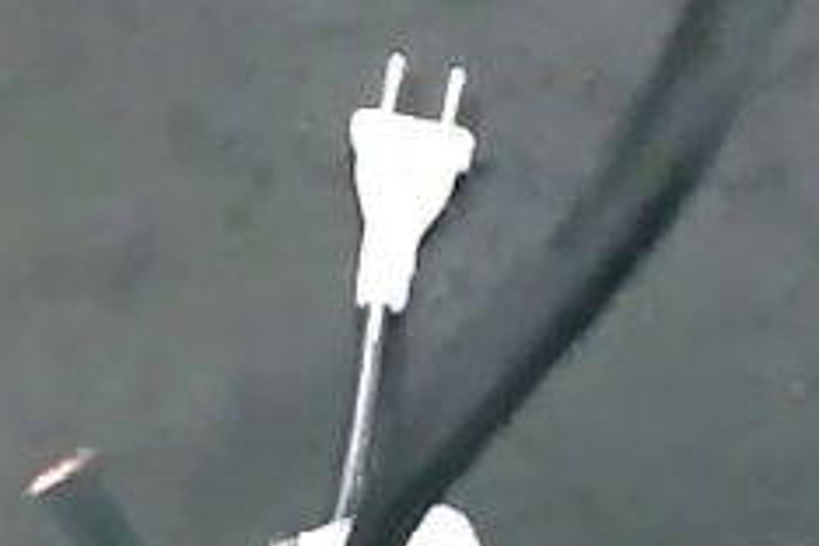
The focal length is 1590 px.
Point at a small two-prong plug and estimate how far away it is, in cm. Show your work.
Location: (411, 155)
Edge pixels: (355, 185), (456, 185)
Apparent size = 456 - 355 = 101 px
True size ≈ 2.1 cm
Depth = focal length · true size / apparent size = 1590 · 2.1 / 101 = 33.1 cm
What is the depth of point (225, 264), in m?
0.323
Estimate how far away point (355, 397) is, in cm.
31.7
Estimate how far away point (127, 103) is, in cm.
33.1
